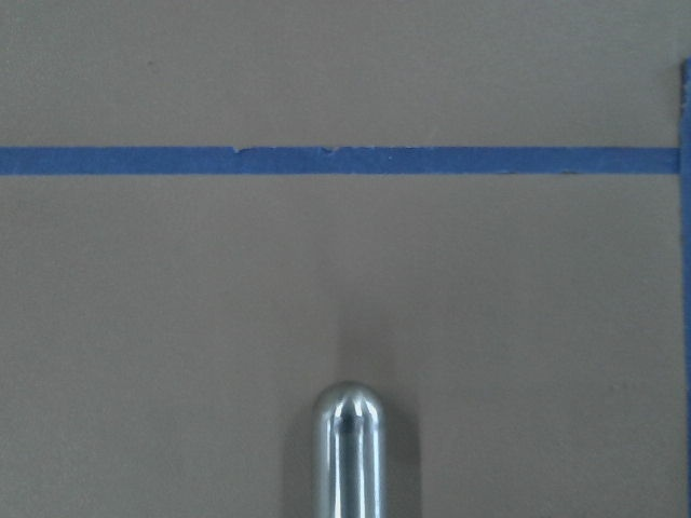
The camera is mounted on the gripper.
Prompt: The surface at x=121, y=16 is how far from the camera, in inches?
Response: In camera coordinates, the surface at x=121, y=16 has a depth of 6.7 inches.

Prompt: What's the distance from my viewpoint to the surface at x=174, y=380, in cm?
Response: In this image, the depth of the surface at x=174, y=380 is roughly 17.3 centimetres.

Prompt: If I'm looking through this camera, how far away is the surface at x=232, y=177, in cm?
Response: In this image, the depth of the surface at x=232, y=177 is roughly 17.4 centimetres.

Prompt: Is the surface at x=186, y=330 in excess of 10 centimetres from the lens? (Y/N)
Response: Y

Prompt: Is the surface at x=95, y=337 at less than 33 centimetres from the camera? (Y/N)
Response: Y

